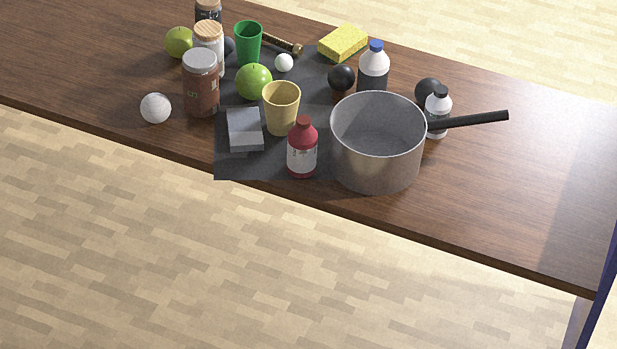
distance the cup seen at (281, 106) to the spot at (338, 124) (centimetres):
13
distance the pot seen at (384, 135) to the sponge seen at (342, 43) (centimetres):
29
distance the spot at (452, 15) to the ball seen at (341, 78) (centimetres):
154
distance the spot at (47, 319) to the spot at (260, 95) (centimetres):
94
distance the spot at (353, 17) to the spot at (340, 283) (centimetres):
120
